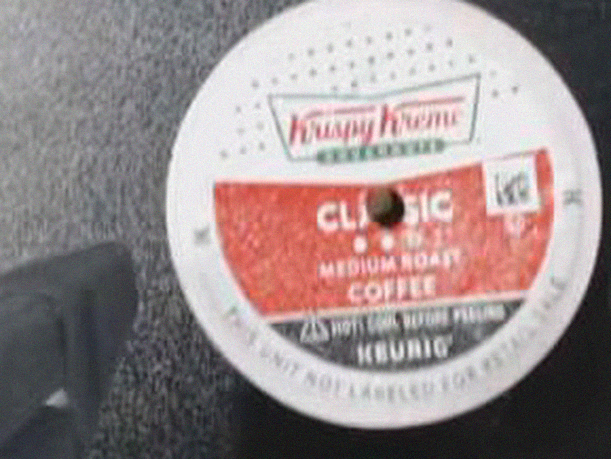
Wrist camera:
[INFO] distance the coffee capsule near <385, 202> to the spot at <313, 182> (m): 0.009
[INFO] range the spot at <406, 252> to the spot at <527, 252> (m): 0.014
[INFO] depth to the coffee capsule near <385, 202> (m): 0.159
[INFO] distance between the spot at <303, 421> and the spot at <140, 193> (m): 0.041
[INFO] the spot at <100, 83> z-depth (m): 0.197
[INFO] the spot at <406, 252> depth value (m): 0.158
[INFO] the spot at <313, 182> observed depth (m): 0.158
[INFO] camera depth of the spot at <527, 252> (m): 0.155
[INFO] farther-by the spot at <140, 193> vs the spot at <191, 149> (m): 0.039
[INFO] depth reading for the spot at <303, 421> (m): 0.194
